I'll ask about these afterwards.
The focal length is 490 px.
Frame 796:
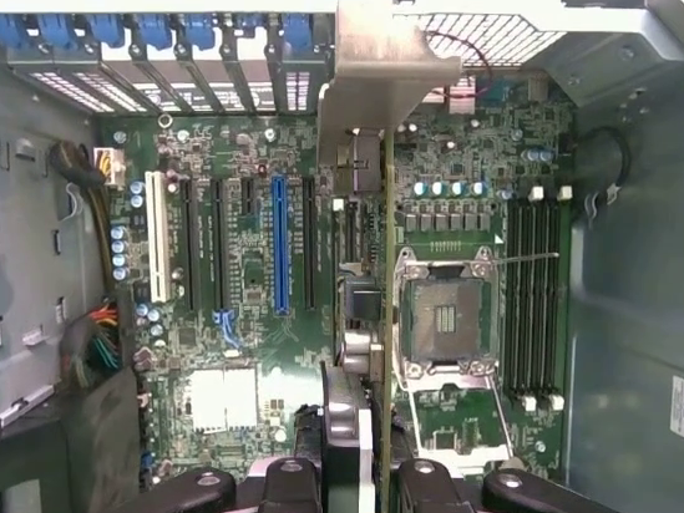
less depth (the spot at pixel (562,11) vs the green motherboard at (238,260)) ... The spot at pixel (562,11)
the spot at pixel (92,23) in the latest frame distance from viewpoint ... 20.5 cm
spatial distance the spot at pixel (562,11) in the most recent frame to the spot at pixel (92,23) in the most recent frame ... 19.6 cm
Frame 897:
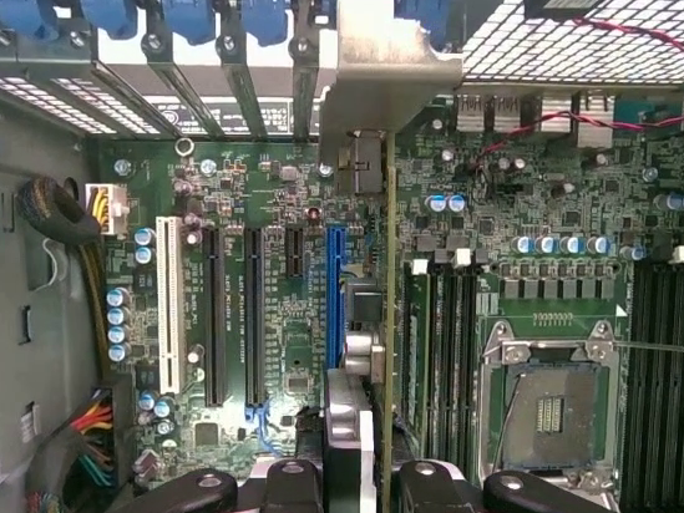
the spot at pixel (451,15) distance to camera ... 13.8 cm
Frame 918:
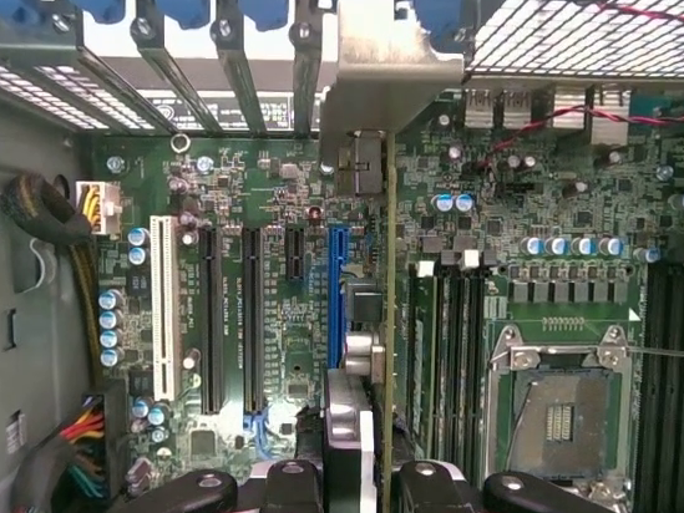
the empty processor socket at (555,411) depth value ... 25.1 cm
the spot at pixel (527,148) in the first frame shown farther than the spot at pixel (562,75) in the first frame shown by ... 6.0 cm
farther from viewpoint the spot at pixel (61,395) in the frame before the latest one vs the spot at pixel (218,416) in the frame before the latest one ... The spot at pixel (218,416) in the frame before the latest one
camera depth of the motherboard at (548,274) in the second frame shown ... 26.0 cm
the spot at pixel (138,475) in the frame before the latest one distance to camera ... 23.6 cm
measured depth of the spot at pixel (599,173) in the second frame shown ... 26.1 cm
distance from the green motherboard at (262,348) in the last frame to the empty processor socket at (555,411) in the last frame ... 15.3 cm
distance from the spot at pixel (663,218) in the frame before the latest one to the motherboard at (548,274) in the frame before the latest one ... 6.9 cm
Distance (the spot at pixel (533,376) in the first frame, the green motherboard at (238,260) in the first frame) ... 22.6 cm
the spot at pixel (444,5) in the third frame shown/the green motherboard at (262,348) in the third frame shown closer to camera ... The spot at pixel (444,5) in the third frame shown
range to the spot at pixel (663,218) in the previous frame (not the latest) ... 26.5 cm
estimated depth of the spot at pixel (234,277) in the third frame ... 23.5 cm
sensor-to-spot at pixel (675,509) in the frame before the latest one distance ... 26.5 cm
